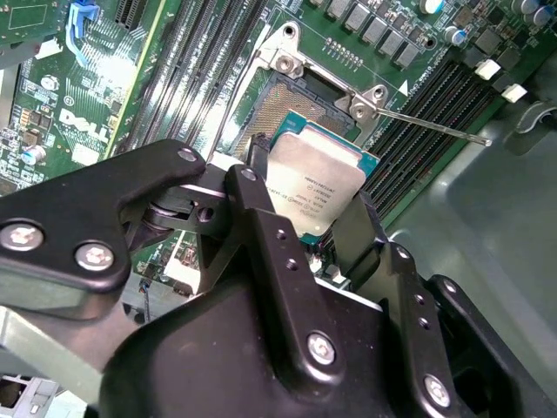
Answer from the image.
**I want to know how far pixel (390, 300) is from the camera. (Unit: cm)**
It's roughly 9.9 cm from the lens.

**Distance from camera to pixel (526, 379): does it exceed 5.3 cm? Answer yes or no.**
Yes

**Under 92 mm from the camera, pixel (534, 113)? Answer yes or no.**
No

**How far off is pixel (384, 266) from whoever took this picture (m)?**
The camera is 0.117 m from pixel (384, 266).

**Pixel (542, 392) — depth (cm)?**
About 8.9 cm.

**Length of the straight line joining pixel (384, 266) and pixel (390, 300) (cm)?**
Around 1.9 cm, point to point.

